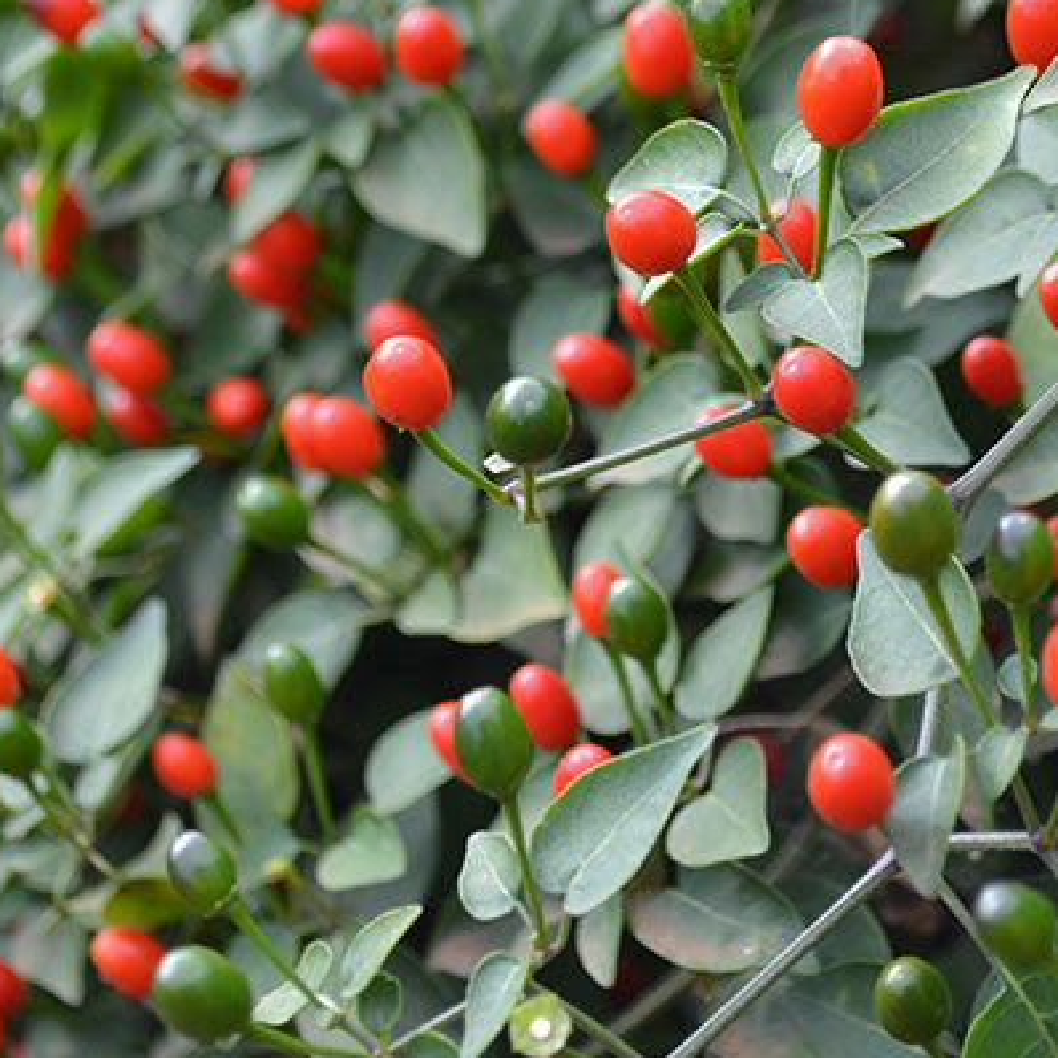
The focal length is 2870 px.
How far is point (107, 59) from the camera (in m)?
0.305
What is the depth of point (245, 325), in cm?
30.9
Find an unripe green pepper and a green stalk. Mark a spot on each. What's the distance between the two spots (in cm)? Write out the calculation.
Unripe green pepper: pixel (493, 742), depth ≈ 21.7 cm
Green stalk: pixel (527, 875), depth ≈ 21.4 cm
Offset across the image ≈ 1.0 cm
Depth offset = 21.7 - 21.4 = 0.3 cm
Total distance = sqrt(offset across the image^2 + depth offset^2) = sqrt(1.0^2 + 0.3^2) = 1.0 cm
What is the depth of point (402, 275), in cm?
29.2
